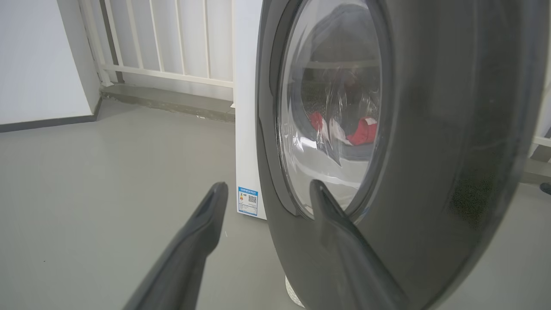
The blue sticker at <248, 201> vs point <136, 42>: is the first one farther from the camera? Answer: no
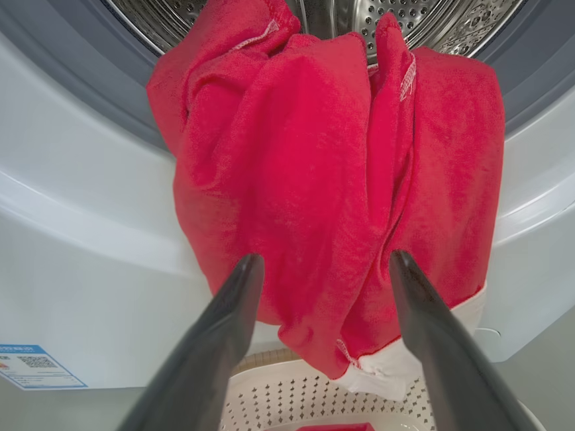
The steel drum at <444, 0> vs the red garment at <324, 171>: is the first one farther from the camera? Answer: yes
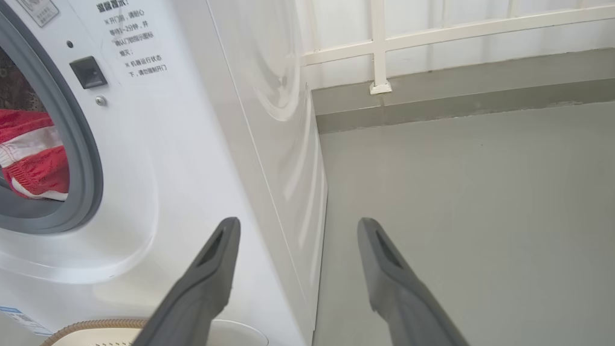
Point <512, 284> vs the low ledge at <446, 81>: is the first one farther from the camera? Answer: no
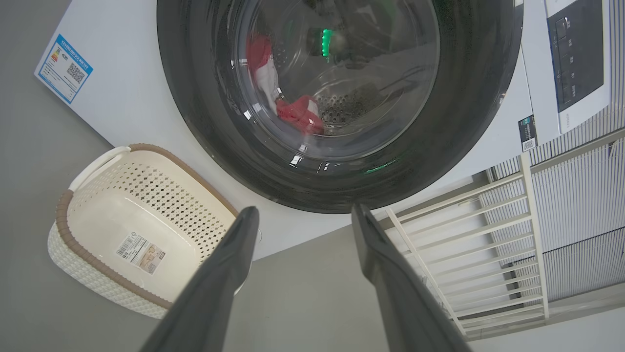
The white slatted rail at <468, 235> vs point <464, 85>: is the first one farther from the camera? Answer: yes
